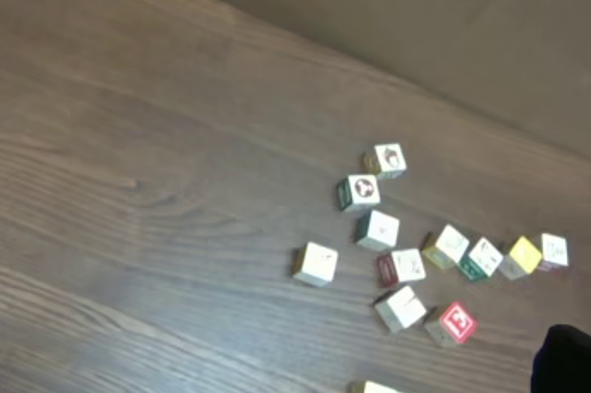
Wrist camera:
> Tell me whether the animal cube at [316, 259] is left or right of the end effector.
Right.
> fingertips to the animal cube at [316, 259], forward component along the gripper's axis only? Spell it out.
Fourteen inches.
